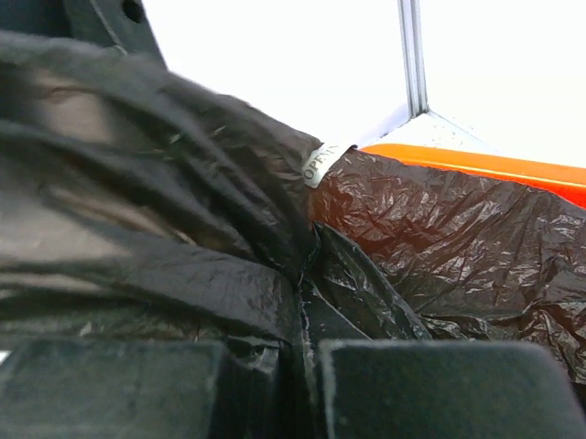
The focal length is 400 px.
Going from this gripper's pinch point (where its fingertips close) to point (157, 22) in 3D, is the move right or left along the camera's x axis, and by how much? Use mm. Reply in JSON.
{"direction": "left", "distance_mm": 203}

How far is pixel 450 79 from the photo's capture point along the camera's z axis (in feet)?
2.567

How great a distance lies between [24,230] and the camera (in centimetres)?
7.3

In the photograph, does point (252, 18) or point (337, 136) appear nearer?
point (252, 18)

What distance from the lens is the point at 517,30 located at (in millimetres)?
587

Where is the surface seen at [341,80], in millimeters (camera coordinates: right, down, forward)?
(98, -283, 805)

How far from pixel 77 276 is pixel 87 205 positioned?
0.016 meters

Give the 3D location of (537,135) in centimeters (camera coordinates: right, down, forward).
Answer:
(41.2, -14.1, 66.5)

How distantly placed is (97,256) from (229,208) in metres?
0.037

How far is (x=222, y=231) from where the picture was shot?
3.98 inches

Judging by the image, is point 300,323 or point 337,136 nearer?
point 300,323

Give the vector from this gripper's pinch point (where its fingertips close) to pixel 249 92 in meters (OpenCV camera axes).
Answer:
(-0.079, -0.253, 0.582)

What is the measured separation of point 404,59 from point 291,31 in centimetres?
28.1

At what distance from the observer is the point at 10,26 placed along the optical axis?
0.414 ft

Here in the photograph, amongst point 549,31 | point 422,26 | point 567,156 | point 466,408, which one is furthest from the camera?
point 422,26

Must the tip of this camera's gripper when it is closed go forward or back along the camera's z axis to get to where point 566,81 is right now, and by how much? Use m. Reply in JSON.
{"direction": "forward", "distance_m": 0.413}

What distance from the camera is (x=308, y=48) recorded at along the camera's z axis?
0.731 metres

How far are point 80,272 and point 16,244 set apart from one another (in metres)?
0.012

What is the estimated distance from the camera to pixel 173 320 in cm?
7.9

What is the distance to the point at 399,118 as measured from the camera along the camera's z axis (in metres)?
0.921

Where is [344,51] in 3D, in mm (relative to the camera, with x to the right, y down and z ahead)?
(100, -325, 769)

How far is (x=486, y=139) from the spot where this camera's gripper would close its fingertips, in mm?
765

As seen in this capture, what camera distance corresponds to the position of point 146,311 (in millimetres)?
78

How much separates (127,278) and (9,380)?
0.145 ft

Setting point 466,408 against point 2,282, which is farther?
point 2,282

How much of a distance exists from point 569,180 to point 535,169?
0.020 m

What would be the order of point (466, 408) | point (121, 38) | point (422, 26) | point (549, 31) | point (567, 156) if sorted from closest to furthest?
point (466, 408) → point (121, 38) → point (549, 31) → point (567, 156) → point (422, 26)
